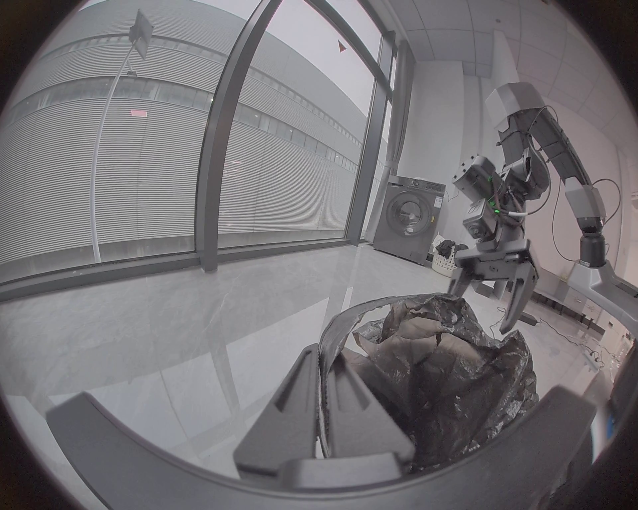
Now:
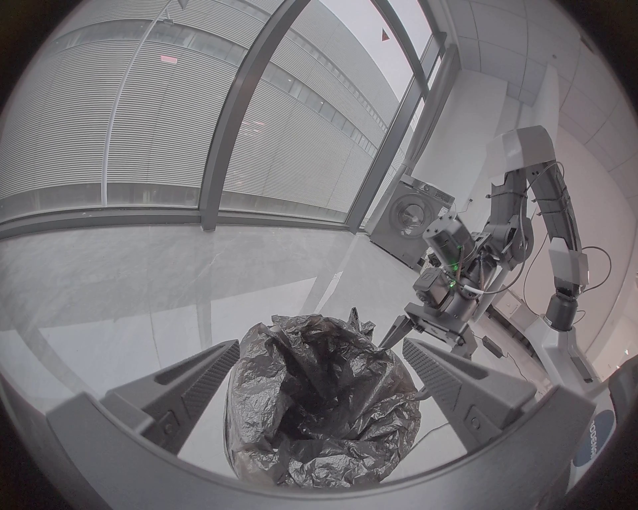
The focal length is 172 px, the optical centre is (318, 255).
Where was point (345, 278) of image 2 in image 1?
[366, 291]
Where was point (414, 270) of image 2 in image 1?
[425, 267]
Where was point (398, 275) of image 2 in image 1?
[413, 275]
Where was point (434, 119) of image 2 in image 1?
[403, 116]
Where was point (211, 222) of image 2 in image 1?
[212, 262]
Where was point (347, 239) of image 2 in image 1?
[352, 252]
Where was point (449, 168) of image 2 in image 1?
[430, 159]
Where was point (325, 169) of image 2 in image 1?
[315, 188]
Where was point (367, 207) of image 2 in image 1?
[363, 216]
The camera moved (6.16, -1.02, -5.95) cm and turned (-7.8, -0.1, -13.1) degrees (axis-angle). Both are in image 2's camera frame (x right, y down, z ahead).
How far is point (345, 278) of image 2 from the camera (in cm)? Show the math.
In image 1: (366, 291)
Lens distortion: small
Without the rotation = (366, 291) rotated by (7.8, 0.1, 13.1) degrees = (359, 277)
Shift in x = 359 − 345 = 14 px
Pixels from centre = 359 − 318 = 41 px
Depth = (focal length × move right − pixels from centre × move ahead) / shift = (172 × 6.16 − 41 × (-5.95)) / 14 = (1059.52 − (-243.95)) / 14 = 1303.47 / 14 = 93.1 cm
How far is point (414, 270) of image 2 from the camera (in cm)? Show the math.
In image 1: (425, 267)
Lens distortion: too large to triangulate
Depth ≈ 161.0 cm
